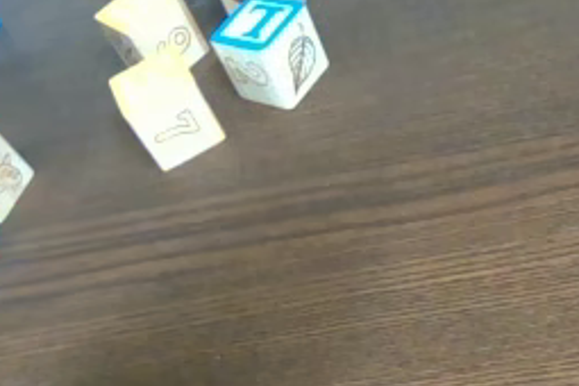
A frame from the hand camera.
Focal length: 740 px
For a 7.6 centimetres opening, is the block at <269, 44> narrow enough? Return a boolean.

true

distance from camera to the block at <269, 44>?

It's roughly 28 centimetres from the lens.

